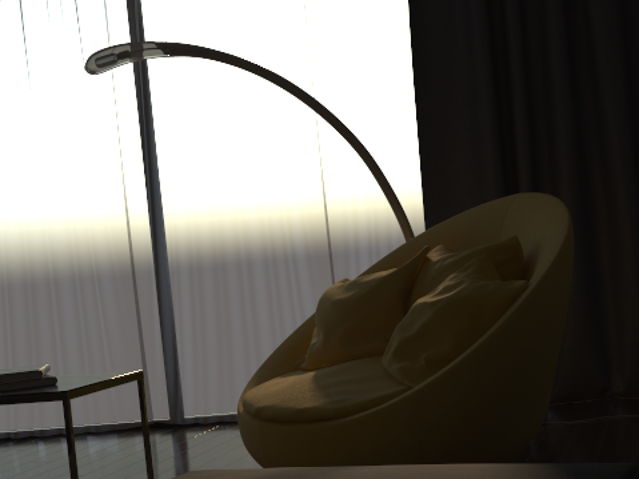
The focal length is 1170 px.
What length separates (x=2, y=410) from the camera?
659 cm

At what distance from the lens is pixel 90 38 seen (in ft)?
21.3

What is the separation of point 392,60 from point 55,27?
1874 millimetres

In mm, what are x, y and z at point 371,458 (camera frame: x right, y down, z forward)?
(155, 653, 3473)

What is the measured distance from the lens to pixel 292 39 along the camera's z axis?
6273 mm

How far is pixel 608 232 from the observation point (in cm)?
567

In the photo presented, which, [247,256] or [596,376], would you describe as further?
[247,256]

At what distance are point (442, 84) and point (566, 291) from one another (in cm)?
232

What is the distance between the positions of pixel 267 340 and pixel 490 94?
5.85 ft

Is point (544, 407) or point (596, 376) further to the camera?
point (596, 376)

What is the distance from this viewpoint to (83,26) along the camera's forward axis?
6470 millimetres

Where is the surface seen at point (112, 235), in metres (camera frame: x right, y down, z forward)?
(-1.12, -0.02, 6.45)

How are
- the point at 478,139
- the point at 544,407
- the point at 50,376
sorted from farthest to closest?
the point at 478,139
the point at 544,407
the point at 50,376

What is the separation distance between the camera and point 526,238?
4108 mm

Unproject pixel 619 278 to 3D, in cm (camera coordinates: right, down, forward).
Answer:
(145, 19, 563)

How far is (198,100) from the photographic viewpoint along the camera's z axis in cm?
637

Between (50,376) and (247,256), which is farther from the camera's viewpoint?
(247,256)

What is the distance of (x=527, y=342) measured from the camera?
347cm

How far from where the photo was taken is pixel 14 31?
6582 millimetres

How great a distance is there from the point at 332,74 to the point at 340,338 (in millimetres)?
2356

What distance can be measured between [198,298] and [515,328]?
10.4 feet

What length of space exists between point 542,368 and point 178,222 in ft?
10.4

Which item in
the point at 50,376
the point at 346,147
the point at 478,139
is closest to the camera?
the point at 50,376
